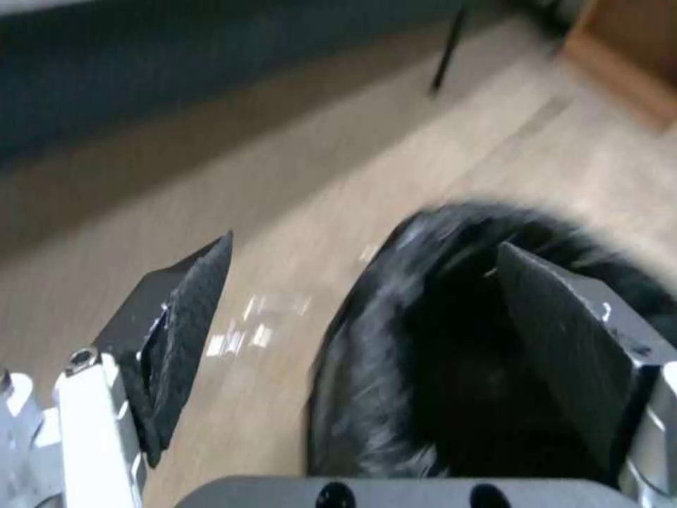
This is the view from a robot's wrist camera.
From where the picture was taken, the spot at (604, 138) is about 97.4 cm away.
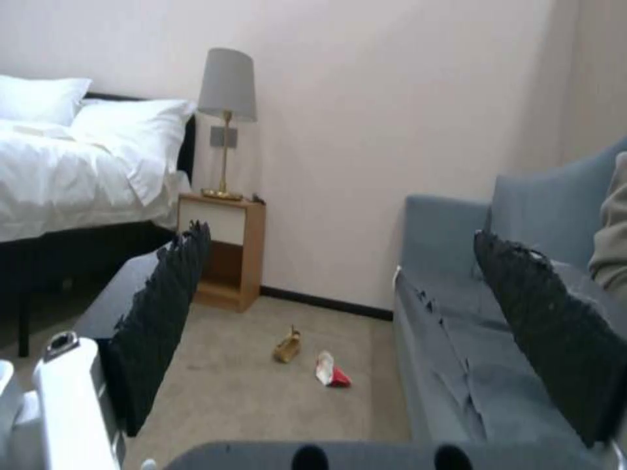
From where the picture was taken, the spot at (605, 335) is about 7.3 cm away.
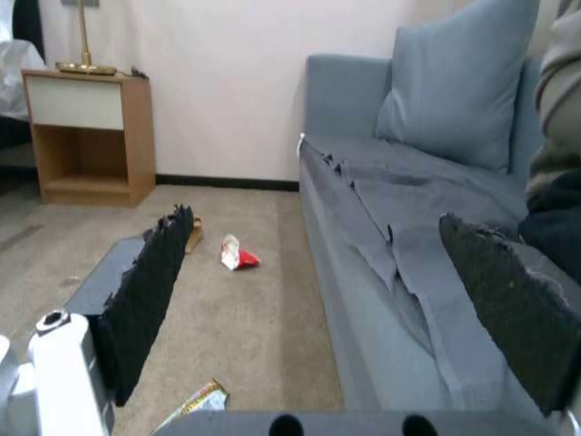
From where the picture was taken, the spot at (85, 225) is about 121.7 cm away.
